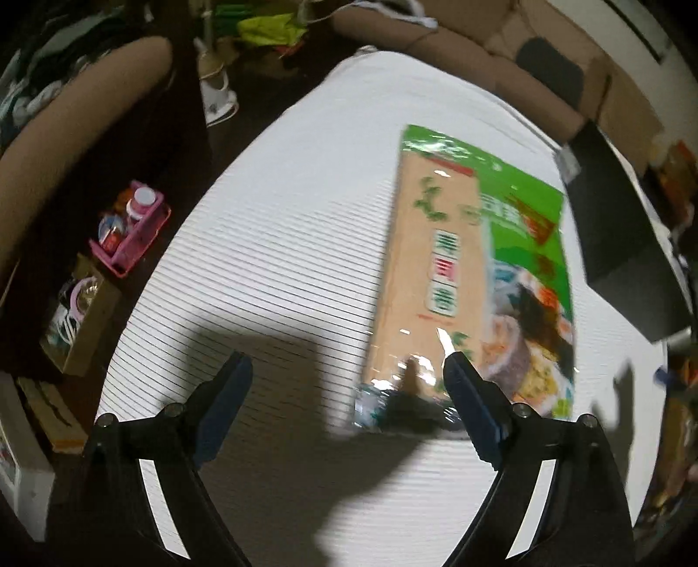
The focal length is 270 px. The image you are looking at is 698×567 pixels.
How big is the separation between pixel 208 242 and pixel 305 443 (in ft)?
0.45

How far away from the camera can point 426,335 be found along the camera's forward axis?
0.16m

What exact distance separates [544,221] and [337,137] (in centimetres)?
23.1

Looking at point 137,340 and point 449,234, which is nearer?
point 137,340

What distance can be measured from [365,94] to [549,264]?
0.916ft

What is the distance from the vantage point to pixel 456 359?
0.10 metres

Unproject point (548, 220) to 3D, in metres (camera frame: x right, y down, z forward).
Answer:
(0.220, -0.065, 0.226)

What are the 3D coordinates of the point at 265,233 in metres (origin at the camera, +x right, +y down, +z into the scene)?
(-0.054, -0.032, 0.171)

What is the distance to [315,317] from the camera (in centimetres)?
15.6

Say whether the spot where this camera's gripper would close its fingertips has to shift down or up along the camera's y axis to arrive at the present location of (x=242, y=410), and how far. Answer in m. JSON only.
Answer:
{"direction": "down", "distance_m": 0.036}

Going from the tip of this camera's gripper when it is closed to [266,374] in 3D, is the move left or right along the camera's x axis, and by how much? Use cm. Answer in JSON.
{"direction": "left", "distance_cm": 4.4}

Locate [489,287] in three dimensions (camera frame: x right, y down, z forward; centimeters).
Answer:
(10.5, 0.5, 17.8)

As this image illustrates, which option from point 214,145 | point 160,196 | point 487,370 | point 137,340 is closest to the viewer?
point 137,340

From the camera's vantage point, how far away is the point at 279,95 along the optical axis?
857 millimetres

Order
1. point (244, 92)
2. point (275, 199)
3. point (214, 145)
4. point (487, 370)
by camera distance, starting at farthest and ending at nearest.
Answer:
1. point (244, 92)
2. point (214, 145)
3. point (275, 199)
4. point (487, 370)

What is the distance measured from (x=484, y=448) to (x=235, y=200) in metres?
0.20

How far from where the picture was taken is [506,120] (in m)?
0.33

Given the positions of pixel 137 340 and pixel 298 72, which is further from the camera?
pixel 298 72

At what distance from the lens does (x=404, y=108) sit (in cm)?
26.9

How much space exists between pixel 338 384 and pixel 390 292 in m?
0.06

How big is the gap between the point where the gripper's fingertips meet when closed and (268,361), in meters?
0.04

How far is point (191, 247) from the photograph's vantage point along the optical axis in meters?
0.16

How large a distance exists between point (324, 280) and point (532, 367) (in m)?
0.16

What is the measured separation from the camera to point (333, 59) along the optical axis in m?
0.75

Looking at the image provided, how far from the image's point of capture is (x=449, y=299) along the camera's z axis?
169 mm

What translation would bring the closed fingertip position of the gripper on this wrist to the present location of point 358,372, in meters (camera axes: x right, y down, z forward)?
(0.007, 0.017, 0.017)

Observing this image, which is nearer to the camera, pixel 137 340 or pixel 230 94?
pixel 137 340
